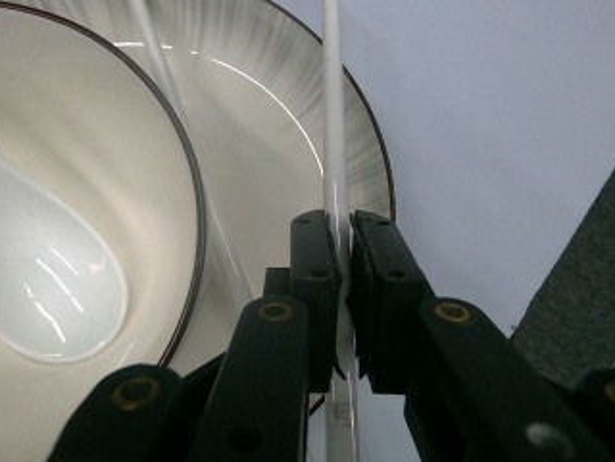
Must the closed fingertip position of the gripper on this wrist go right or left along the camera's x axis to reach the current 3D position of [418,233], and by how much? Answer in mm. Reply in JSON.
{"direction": "right", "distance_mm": 40}

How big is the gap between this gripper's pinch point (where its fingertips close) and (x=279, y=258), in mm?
50

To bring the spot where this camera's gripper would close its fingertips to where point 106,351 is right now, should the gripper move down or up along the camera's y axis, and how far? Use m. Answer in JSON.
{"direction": "down", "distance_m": 0.030}

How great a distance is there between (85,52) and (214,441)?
103 mm

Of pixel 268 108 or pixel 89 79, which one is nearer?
pixel 89 79

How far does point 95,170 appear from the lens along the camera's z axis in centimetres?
14.5

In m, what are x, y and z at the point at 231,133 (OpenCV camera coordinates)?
(-0.030, -0.038, 0.164)

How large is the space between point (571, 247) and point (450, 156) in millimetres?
836

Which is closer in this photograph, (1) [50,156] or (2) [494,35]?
(1) [50,156]

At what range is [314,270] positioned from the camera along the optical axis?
8.0cm

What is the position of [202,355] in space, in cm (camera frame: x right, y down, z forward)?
(-3.7, 4.4, 14.8)

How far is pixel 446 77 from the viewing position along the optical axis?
19.3 centimetres

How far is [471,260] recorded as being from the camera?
0.595 feet

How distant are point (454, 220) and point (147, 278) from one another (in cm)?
12.8

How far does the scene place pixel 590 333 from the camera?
84.8 centimetres

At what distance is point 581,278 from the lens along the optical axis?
86.0 centimetres

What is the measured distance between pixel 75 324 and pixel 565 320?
3.093 feet

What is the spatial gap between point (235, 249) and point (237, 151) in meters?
0.039

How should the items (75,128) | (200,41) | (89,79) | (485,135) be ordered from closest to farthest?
1. (89,79)
2. (75,128)
3. (200,41)
4. (485,135)

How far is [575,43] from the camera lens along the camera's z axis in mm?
205

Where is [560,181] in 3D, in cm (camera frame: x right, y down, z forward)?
(11.6, -2.3, 19.3)

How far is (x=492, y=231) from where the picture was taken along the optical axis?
7.26 inches

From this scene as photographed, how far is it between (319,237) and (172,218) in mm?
70

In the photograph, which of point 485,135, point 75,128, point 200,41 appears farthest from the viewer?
point 485,135

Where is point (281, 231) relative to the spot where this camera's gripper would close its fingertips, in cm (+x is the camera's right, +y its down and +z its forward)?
(-1.7, -0.8, 4.8)

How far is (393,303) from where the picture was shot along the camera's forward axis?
0.253ft
